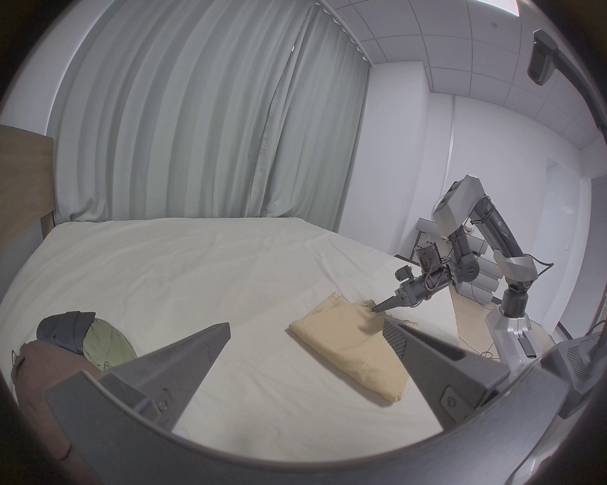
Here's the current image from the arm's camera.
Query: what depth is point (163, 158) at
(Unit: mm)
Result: 719 mm.
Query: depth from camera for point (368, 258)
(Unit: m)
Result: 0.926 m.
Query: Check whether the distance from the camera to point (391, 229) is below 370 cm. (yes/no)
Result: Yes.
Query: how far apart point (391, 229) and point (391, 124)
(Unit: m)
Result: 1.382 m.
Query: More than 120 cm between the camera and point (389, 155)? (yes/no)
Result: Yes.
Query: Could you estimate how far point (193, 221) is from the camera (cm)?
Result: 91.0 cm.
